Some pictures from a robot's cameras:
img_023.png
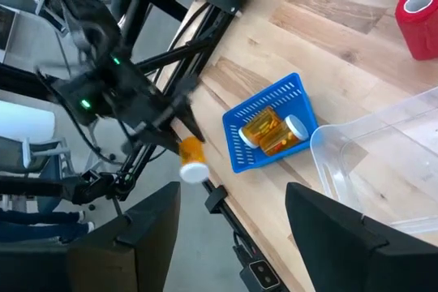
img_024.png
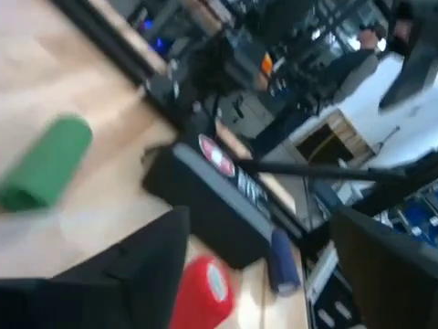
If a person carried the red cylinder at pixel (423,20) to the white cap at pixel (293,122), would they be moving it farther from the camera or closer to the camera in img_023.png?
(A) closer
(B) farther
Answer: B
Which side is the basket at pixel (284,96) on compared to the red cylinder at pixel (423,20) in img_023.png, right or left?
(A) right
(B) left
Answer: B
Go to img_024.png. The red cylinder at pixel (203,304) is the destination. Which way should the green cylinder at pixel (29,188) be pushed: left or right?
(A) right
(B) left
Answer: A
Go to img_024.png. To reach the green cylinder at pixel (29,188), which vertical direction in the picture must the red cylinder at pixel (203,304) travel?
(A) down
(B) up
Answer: B
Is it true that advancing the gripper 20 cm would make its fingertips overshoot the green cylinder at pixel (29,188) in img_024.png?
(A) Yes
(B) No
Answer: A
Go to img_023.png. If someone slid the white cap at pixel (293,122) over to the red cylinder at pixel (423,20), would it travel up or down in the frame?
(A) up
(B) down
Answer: A
